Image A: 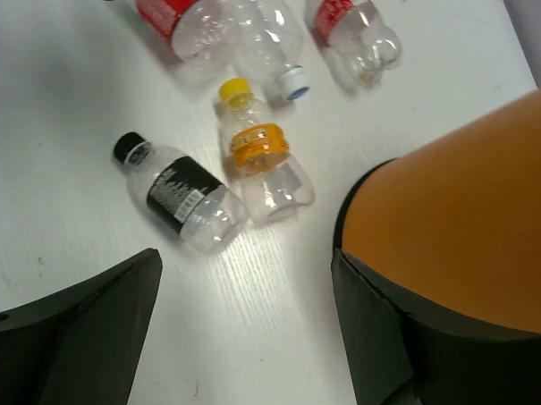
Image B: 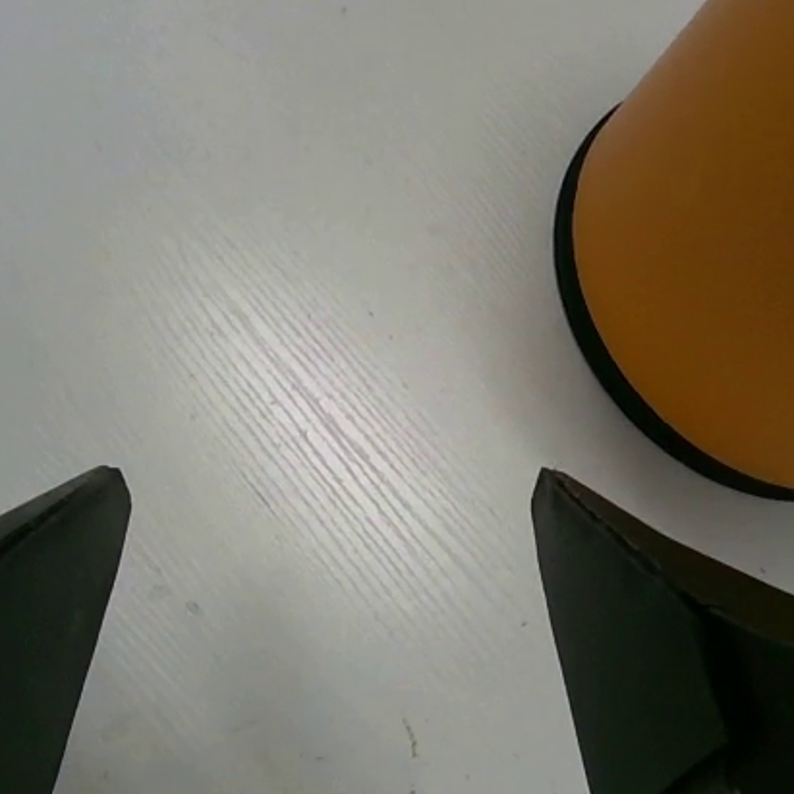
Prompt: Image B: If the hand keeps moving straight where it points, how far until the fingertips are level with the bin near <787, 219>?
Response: about 0.110 m

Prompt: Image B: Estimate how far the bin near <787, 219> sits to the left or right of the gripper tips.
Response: right by 0.137 m

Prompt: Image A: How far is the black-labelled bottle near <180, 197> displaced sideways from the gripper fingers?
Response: left by 0.060 m

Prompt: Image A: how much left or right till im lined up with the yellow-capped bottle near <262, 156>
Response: right by 0.007 m

